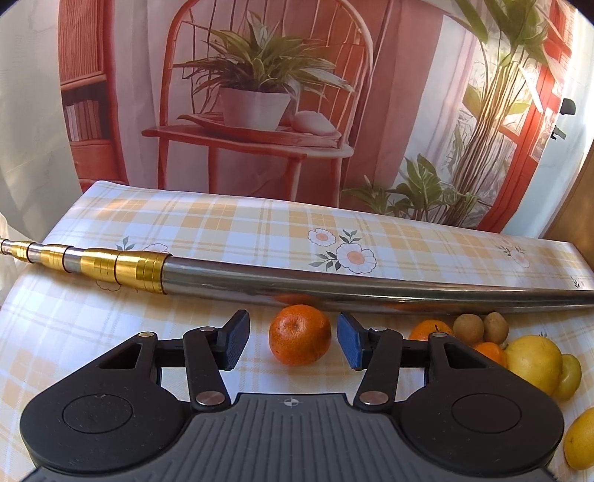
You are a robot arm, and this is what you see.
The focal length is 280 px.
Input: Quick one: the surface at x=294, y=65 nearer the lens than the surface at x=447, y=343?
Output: no
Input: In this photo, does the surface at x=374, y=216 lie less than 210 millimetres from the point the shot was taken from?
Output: no
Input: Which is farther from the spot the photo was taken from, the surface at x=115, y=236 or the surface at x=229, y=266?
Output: the surface at x=115, y=236
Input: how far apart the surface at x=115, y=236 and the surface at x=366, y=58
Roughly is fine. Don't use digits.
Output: four hundred eighty-nine millimetres
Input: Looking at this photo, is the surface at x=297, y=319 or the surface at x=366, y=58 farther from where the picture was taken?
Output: the surface at x=366, y=58
